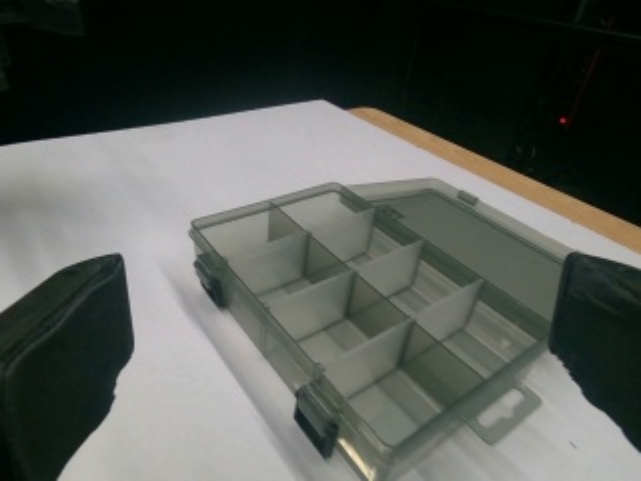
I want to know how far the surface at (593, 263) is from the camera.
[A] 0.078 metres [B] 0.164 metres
[A]

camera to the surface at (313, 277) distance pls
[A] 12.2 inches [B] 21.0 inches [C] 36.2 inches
[A]

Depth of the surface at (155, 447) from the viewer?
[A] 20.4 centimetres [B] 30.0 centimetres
[A]

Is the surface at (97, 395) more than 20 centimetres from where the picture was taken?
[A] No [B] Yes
[A]

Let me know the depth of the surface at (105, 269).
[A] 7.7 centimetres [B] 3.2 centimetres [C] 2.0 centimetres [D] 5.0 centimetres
[A]

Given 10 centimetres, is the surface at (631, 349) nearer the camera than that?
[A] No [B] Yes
[B]

